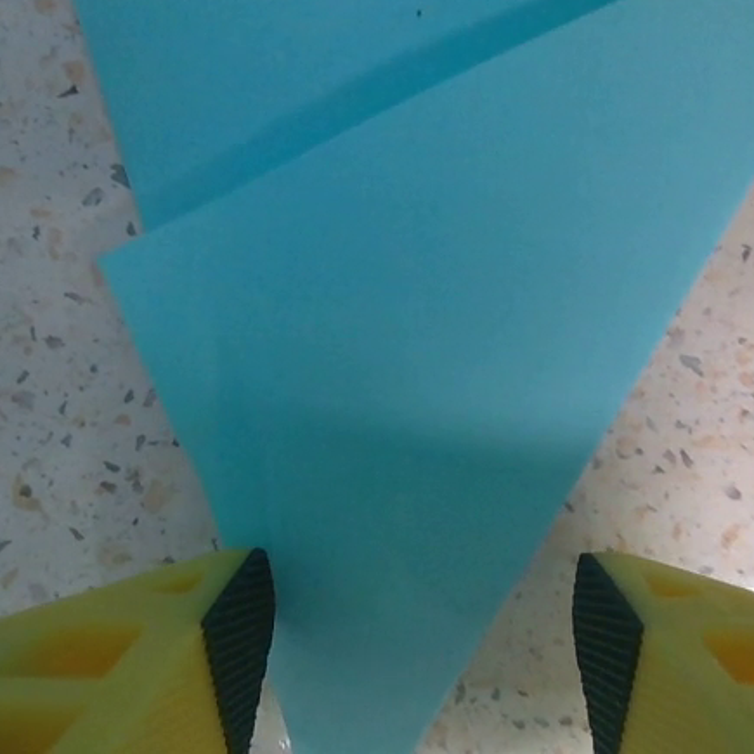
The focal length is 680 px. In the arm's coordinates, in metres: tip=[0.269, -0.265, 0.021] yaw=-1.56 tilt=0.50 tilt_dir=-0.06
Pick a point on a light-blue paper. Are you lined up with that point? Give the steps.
Light-blue paper: pixel (441, 160)
Where the gripper would land: (419, 564)
Offset right in the image ~ 0.003 m
Offset up in the image ~ 0.061 m
Image right, in the arm's axes = (cos(yaw), sin(yaw)) = (cos(-1.56), sin(-1.56)) = (0.011, -1.000)
Image up, in the arm's axes = (-sin(yaw), cos(yaw)) = (1.000, 0.011)
Move = offset right * image right + offset up * image up = 0.003 * (0.011, -1.000) + 0.061 * (1.000, 0.011) = (0.061, -0.002) m
New position = tip + move = (0.269, -0.265) + (0.061, -0.002) = (0.330, -0.267) m
Distance to move = sqrt(0.061**2 + (-0.002)**2) = 0.061 m
Lined up (within 0.02 m)? 0.061 >= 0.02, so no
